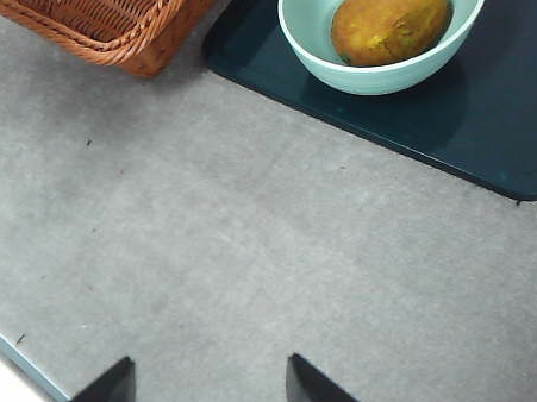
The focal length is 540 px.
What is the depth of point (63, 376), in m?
0.356
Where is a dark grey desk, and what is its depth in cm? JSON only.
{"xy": [211, 234], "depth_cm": 36.2}
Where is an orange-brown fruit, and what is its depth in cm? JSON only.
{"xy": [389, 17], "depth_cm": 32.5}
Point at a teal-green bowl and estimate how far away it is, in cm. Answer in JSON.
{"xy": [318, 32], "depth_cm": 36.8}
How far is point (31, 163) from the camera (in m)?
0.433
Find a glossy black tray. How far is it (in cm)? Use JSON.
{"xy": [485, 117], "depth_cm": 33.2}
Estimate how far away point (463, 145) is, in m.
0.330
